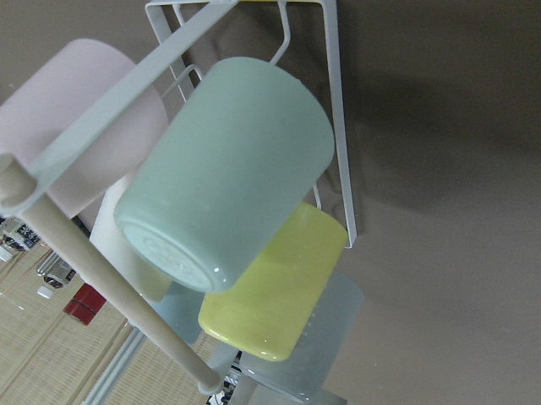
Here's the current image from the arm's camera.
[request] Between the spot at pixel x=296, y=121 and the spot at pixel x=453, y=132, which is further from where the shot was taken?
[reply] the spot at pixel x=453, y=132
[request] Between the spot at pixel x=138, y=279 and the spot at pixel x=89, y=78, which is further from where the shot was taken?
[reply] the spot at pixel x=138, y=279
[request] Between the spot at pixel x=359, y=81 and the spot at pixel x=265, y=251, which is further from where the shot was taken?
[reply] the spot at pixel x=359, y=81
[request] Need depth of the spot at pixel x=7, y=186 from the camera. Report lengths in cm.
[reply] ~14.0 cm
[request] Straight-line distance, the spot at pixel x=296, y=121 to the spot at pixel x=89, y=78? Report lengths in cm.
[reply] ~11.4 cm
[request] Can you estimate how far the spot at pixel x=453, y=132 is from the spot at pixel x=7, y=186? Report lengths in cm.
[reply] ~23.5 cm
